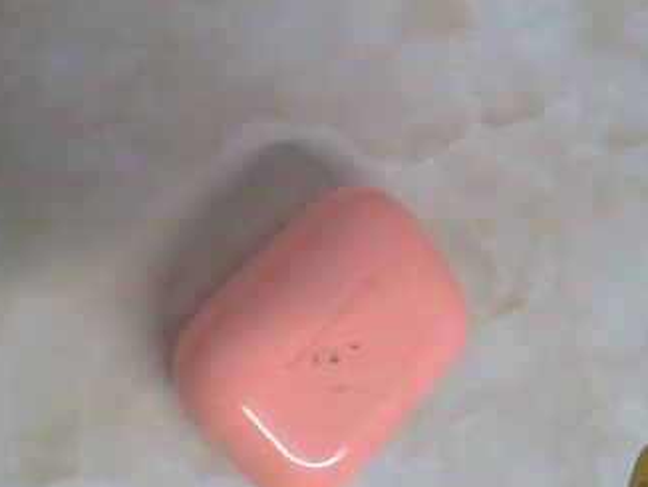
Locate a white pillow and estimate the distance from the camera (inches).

The camera can't see the white pillow from here.

